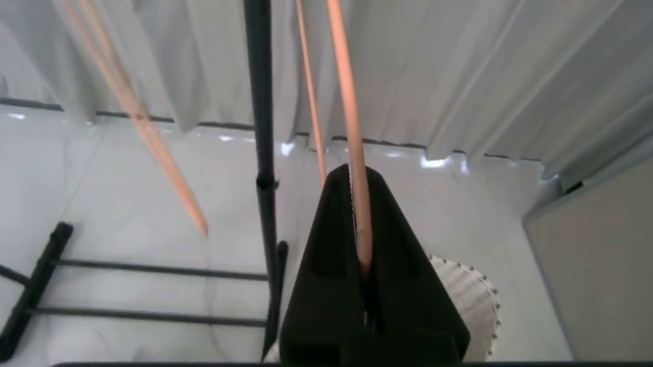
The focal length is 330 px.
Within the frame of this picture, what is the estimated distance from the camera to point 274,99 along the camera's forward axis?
4.229 feet

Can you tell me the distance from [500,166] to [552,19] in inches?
28.03

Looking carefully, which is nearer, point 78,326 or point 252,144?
point 78,326

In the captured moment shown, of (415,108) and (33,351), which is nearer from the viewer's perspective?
(33,351)

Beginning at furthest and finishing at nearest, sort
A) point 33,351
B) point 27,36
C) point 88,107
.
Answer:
point 88,107 → point 27,36 → point 33,351

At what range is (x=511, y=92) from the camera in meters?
1.16

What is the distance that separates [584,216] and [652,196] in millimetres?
205

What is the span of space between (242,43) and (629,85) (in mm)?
1299

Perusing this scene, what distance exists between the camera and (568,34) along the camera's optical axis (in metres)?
0.95

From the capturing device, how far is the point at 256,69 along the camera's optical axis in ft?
0.97

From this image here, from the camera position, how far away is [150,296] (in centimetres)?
103.8

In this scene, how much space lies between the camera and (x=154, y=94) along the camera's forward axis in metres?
1.28

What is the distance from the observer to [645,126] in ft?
3.65

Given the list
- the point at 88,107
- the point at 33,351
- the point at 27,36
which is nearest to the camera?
the point at 33,351

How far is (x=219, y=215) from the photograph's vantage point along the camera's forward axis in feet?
3.96

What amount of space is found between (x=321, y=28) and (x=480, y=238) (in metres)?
0.98

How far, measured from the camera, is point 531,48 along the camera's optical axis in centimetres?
101.0

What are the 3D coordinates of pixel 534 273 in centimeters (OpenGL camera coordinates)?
(80.0, -34.1, -124.7)

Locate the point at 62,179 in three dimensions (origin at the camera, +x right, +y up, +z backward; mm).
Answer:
(-954, 16, -1195)

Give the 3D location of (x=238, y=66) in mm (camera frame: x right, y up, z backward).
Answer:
(-309, 424, -1192)

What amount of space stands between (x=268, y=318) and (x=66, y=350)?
0.57 meters

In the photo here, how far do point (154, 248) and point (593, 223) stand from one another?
147.2 centimetres
